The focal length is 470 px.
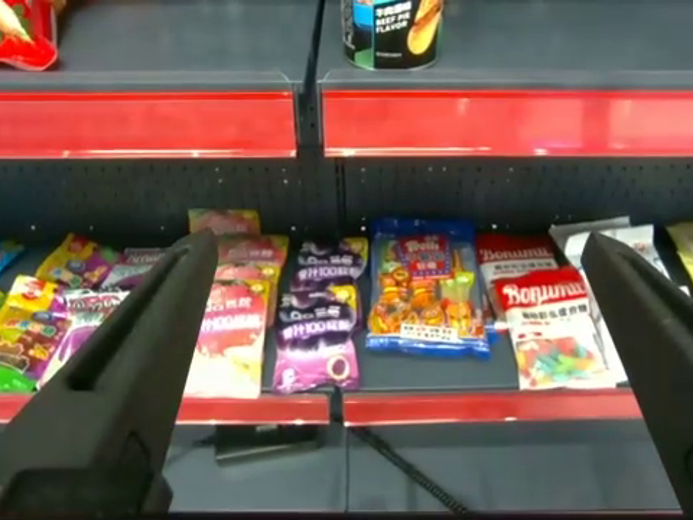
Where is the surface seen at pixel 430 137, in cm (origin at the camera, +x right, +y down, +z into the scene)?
(5.3, -7.7, 29.9)

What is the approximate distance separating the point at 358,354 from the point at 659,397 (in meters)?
0.55

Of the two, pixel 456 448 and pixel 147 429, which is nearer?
pixel 147 429

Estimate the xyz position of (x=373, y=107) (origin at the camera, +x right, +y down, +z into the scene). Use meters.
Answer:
(0.017, -0.094, 0.294)

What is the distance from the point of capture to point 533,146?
0.30 m

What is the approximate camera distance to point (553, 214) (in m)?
0.76

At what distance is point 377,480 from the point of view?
2.912 feet

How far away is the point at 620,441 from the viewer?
925mm

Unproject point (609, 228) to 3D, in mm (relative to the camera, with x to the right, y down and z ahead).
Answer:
(413, -48, 723)

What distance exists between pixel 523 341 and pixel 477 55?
414 millimetres

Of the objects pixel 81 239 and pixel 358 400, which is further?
pixel 81 239

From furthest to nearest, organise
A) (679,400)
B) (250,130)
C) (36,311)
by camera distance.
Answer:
(36,311) > (250,130) > (679,400)

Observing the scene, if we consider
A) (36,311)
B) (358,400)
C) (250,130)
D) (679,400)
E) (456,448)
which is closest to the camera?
(679,400)

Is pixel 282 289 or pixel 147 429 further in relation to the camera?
pixel 282 289

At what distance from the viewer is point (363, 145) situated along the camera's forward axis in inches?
11.87

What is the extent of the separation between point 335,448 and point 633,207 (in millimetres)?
690

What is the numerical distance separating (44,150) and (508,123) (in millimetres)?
301

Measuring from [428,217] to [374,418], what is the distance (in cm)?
32.8

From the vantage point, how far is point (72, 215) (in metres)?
0.78

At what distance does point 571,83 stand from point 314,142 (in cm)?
16.4

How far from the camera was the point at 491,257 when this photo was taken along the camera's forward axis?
0.72 metres

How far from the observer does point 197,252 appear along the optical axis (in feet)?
0.38

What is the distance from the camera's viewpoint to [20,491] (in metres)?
0.06
